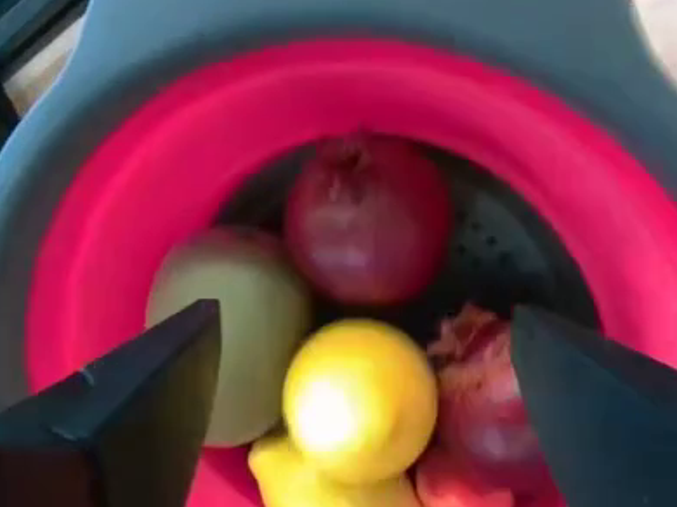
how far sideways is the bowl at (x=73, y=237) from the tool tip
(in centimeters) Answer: left 7.9 cm
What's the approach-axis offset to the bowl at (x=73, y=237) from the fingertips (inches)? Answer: roughly 2.0 in
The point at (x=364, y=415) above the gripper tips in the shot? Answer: no
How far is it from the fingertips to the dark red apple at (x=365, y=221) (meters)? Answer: roughly 0.040 m
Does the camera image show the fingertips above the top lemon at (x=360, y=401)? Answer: yes
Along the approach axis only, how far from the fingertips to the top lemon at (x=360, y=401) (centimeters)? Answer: roughly 2.1 cm
